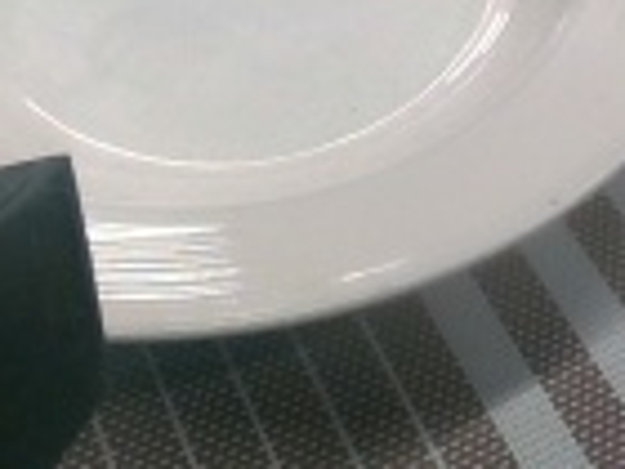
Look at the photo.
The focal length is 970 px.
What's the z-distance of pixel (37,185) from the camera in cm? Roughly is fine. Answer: 8 centimetres.
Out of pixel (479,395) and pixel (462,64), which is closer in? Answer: Pixel (479,395).
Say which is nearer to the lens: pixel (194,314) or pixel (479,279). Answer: Pixel (194,314).
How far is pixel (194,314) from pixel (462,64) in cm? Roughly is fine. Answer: 9 centimetres.
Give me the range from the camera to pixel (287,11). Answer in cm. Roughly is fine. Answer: 23 centimetres.
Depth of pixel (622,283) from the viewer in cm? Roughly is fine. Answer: 18 centimetres.
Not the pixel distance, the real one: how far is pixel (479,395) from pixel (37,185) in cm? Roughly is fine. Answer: 11 centimetres.
